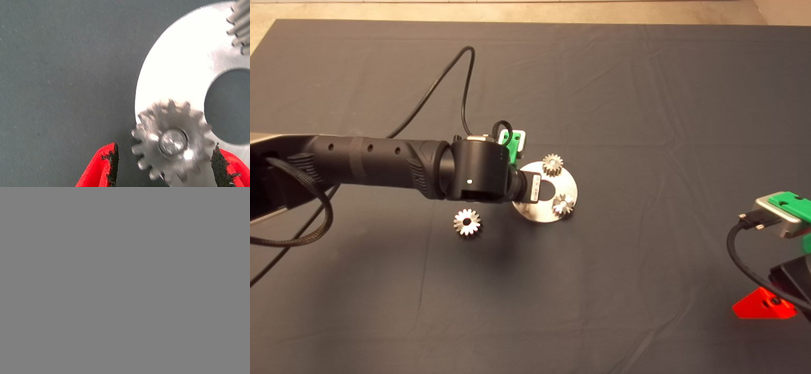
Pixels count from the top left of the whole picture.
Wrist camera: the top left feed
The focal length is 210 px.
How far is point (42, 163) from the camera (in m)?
0.133
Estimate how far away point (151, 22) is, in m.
0.139
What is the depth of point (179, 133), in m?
0.103
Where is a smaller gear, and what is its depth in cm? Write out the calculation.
Pixel: (172, 141)
Edge pixels: (162, 104), (180, 179)
Size in pixels = √((180 - 162)² + (179 - 104)²) = 77 px
Actual size ≈ 3.8 cm
Distance = focal length × actual size / size in pixels = 210 × 3.8 / 77 = 10.4 cm
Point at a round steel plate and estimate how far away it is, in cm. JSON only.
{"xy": [185, 73], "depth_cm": 13.4}
